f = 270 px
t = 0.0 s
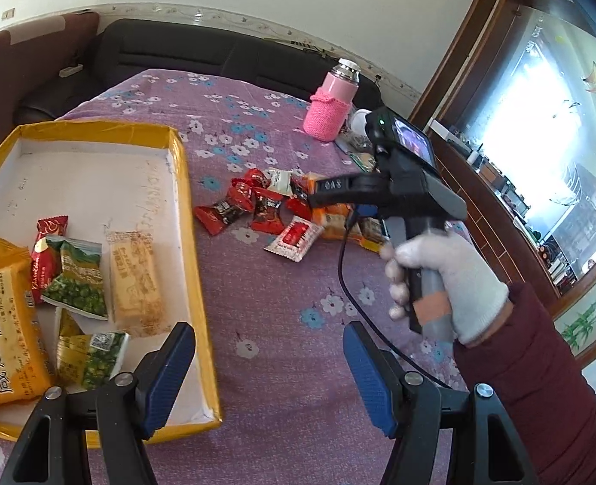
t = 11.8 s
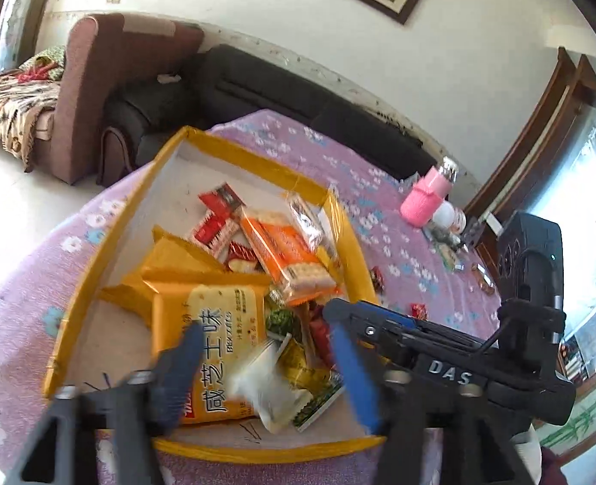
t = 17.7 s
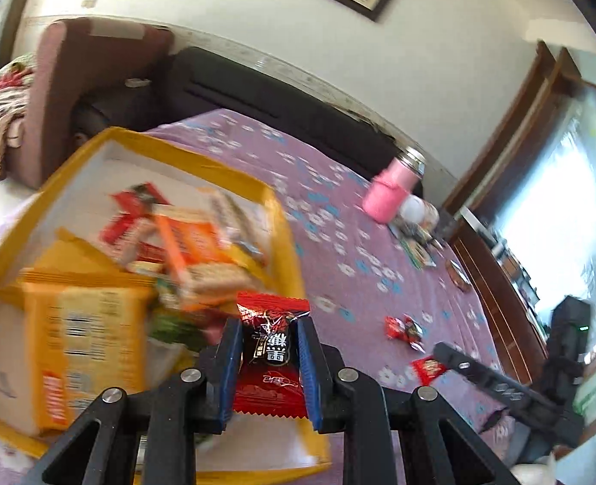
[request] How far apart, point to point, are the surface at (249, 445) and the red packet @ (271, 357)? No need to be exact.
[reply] about 9 cm
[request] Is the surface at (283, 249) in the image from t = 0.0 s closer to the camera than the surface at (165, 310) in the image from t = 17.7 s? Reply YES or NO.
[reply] NO
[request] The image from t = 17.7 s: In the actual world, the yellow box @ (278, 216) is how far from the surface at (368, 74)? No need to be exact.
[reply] about 167 cm
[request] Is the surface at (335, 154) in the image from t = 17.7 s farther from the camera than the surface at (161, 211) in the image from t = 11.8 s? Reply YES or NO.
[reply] YES
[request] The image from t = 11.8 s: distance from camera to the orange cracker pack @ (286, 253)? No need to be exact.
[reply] about 23 cm
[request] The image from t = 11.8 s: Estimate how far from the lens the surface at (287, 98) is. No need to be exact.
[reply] about 141 cm
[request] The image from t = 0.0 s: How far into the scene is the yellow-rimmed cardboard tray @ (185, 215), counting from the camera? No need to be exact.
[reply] about 21 cm
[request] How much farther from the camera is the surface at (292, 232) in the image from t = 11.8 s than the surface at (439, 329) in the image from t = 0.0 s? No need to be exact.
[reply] 10 cm
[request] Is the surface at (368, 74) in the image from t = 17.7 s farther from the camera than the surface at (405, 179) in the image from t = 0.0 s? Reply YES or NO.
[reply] YES
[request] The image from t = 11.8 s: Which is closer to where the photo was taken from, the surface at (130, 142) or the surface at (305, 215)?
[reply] the surface at (305, 215)
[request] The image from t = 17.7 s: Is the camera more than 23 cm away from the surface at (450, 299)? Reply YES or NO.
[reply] YES
